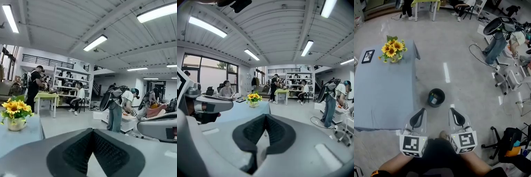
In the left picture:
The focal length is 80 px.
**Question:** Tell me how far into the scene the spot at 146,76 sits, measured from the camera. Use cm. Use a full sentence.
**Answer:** The camera sees the spot at 146,76 at a depth of 496.9 cm.

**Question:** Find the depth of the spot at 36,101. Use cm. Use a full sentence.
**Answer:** In camera coordinates, the spot at 36,101 has a depth of 208.9 cm.

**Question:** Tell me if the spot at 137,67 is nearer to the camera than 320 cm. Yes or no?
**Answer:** no

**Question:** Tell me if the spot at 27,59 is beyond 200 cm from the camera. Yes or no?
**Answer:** yes

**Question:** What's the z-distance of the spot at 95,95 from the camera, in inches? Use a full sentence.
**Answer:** The spot at 95,95 appears at a camera distance of 218.2 in.

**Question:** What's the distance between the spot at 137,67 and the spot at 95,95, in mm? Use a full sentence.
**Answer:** The straight-line distance between the spot at 137,67 and the spot at 95,95 is 3207 mm.

